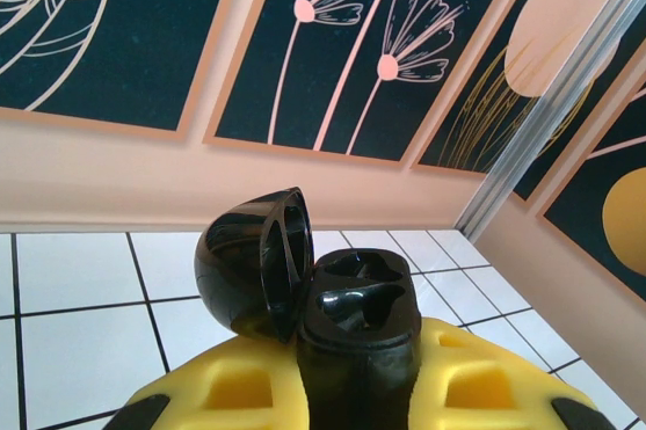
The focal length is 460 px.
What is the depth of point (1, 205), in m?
0.437
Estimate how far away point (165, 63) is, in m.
0.442
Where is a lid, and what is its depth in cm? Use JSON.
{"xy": [254, 262], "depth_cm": 6.9}
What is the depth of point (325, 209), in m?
0.689
